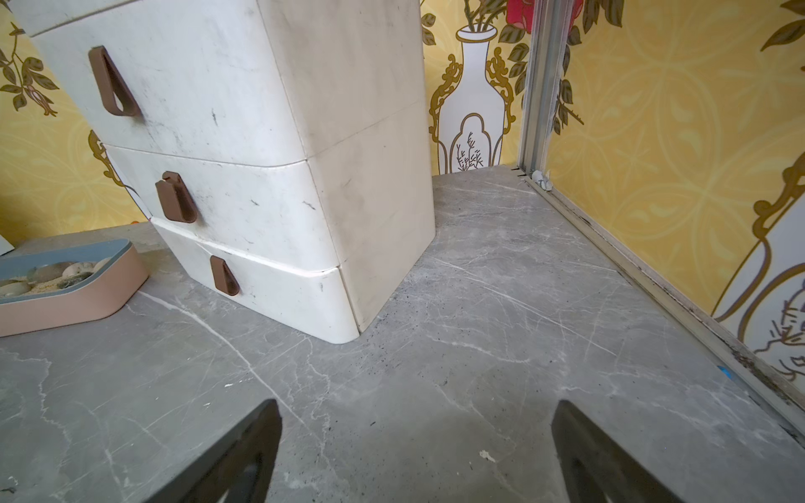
does the gripper need to shift left to line up with the brown handle at (113, 86) -> Yes
Estimate the sideways and vertical offset of the white drawer chest from the gripper's line of sight. [m] -> 0.08 left, 0.09 up
How far is the white drawer chest beyond where the jaws currently end, along the gripper axis? [m] -> 0.10
how far do I still have to push forward to be even with the brown handle at (113, 86)
[m] -> 0.15
